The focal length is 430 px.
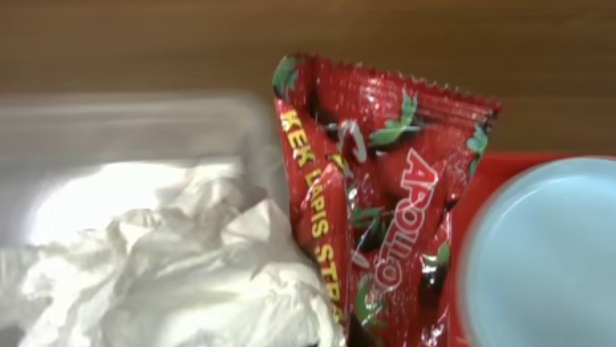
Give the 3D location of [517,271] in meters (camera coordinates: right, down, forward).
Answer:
(0.149, 0.070, 0.297)

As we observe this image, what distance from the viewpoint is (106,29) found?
37.5 centimetres

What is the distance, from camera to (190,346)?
95 mm

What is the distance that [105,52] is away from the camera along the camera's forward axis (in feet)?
1.214

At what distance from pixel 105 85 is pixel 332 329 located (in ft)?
1.140

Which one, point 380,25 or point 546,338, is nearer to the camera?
point 546,338

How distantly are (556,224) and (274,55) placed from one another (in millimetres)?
253

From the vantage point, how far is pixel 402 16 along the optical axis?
1.161 feet

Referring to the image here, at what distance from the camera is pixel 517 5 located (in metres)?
0.347

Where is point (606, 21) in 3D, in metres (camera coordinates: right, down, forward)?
(0.243, -0.124, 0.337)

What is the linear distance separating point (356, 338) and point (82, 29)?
39.0 centimetres

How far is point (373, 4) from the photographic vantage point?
1.176ft

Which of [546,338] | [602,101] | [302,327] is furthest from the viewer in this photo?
[602,101]

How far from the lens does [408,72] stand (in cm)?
34.2

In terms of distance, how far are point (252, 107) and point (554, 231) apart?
0.245 metres

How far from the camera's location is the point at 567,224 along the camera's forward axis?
0.986 feet

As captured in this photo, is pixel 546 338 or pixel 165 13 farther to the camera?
pixel 165 13
